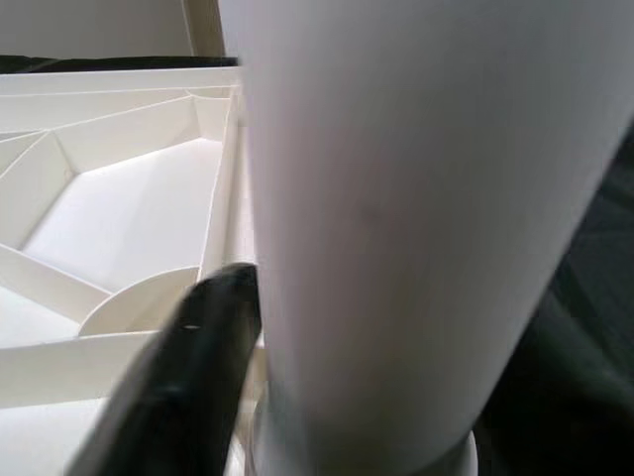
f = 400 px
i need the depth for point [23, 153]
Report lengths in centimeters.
22.5 centimeters

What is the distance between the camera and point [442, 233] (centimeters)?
5.0 centimeters

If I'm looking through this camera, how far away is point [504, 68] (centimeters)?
4.0 centimeters

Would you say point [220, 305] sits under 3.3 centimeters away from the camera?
nope

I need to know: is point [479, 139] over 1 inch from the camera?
yep

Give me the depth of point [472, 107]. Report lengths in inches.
1.7 inches

